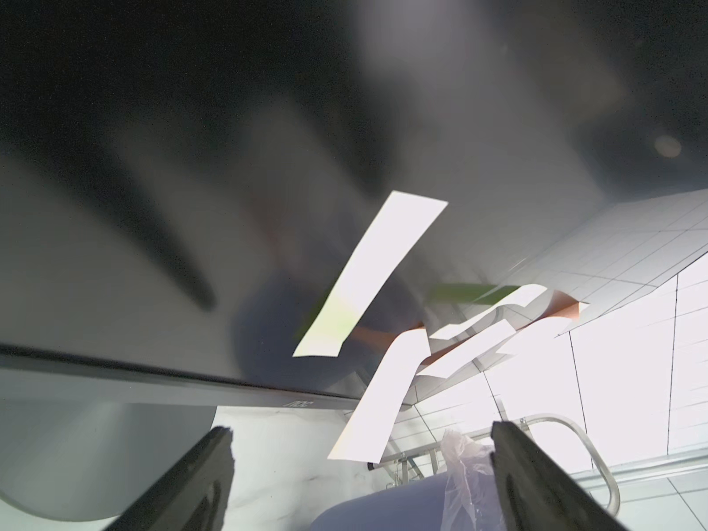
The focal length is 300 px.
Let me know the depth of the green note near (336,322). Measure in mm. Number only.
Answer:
111
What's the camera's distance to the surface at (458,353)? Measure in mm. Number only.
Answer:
237
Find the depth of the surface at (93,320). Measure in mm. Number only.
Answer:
62
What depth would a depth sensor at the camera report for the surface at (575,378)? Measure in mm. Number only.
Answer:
587
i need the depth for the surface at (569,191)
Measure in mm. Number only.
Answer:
97
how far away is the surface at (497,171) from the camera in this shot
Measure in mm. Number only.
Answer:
75
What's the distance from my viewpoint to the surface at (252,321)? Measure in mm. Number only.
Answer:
87
